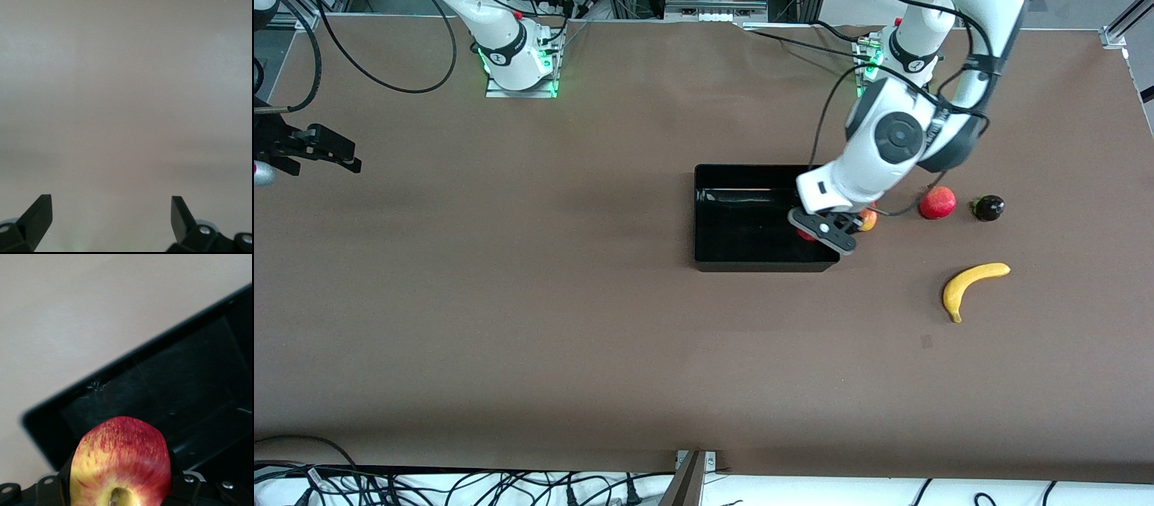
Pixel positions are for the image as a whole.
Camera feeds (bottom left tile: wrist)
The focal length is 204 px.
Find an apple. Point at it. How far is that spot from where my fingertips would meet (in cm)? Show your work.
Where the fingertips would meet: pixel (124, 459), depth ~ 16.4 cm
Apple: pixel (119, 461), depth ~ 11.2 cm
Ahead = object depth - fingertip depth = 11.2 - 16.4 = -5.2 cm
Right of the fingertips ~ 0.1 cm
Down from the fingertips ~ -1.9 cm
Distance = sqrt(ahead**2 + right**2 + down**2) = sqrt((-5.2)**2 + 0.1**2 + (-1.9)**2) = 5.5 cm
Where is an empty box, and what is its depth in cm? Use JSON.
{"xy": [203, 385], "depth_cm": 33.8}
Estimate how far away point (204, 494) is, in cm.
10.4
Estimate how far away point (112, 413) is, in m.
0.322
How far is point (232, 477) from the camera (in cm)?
30.2
